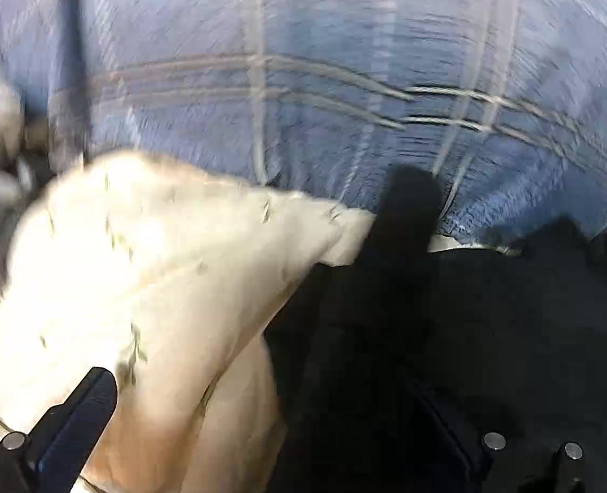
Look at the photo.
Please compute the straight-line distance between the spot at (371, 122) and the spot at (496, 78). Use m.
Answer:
0.080 m
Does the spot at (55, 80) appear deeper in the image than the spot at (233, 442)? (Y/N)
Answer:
Y
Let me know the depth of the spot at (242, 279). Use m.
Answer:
0.128 m
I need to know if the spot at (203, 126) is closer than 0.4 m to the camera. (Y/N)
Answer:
Y
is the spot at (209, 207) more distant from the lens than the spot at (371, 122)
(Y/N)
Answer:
N
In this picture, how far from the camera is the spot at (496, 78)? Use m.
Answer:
0.141 m
